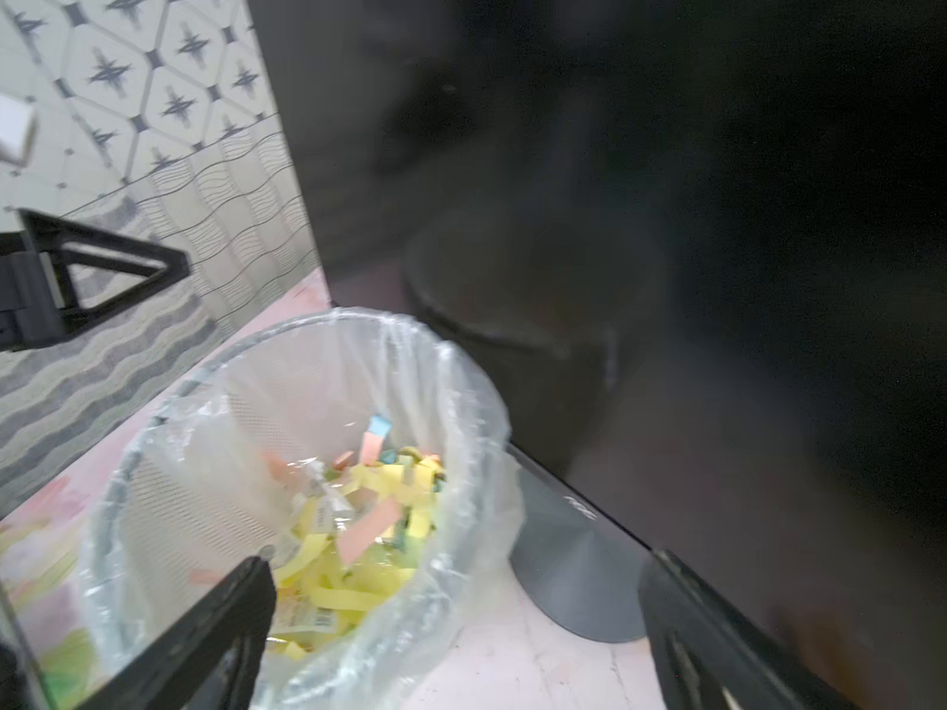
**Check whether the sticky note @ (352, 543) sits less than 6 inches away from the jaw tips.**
no

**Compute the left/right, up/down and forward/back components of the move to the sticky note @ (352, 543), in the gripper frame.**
left by 2.9 inches, down by 6.1 inches and forward by 5.2 inches

